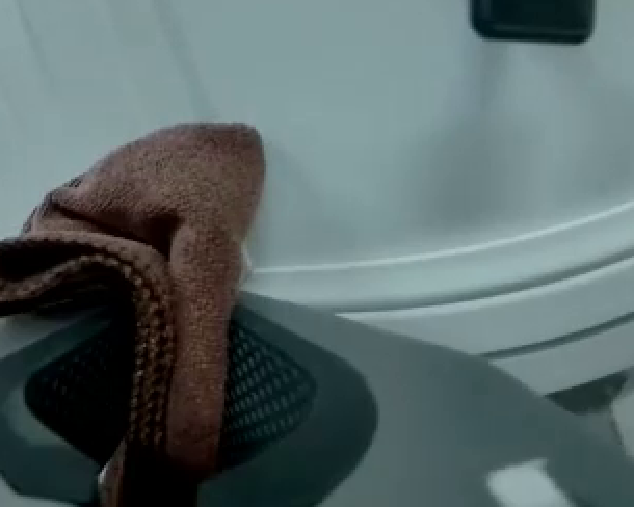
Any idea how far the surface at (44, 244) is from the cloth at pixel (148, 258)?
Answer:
1.0 in
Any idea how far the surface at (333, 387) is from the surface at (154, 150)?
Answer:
3.0 in
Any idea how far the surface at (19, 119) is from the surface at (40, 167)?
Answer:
1.0 in
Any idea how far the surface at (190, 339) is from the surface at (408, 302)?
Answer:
2.8 in
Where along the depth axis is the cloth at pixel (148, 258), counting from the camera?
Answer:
2.9 in
